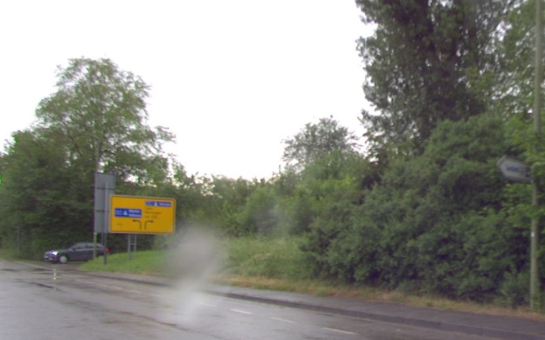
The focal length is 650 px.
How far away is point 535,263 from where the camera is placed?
37.8 feet

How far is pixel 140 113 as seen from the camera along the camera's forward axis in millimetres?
59412

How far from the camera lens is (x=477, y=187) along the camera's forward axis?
14.6 m

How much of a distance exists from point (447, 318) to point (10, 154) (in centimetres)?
4972

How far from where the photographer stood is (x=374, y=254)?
51.9 ft

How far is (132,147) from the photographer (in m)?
60.9

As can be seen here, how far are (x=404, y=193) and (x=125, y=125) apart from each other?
3888 cm

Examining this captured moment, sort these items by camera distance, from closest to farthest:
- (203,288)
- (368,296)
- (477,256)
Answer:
(477,256) → (368,296) → (203,288)

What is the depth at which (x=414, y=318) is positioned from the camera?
37.3 ft

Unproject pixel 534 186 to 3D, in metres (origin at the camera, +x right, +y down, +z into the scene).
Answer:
(5.06, 0.28, 12.12)

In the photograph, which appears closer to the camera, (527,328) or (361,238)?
(527,328)

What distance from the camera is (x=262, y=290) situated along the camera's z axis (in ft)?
64.7

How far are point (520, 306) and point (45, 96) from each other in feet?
166

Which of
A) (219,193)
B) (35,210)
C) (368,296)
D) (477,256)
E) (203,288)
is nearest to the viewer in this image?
(477,256)

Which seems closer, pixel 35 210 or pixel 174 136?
pixel 35 210

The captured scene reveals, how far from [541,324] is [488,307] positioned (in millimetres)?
2296

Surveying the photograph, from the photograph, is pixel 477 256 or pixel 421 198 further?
pixel 421 198

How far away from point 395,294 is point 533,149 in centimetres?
444

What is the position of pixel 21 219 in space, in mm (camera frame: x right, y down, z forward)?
(-19901, 4081, 56590)

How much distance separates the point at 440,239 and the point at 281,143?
53289mm

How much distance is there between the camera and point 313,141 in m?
65.0

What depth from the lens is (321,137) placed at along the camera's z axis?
65.5 m

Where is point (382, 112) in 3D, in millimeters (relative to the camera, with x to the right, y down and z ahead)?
(5887, -2993, 34745)
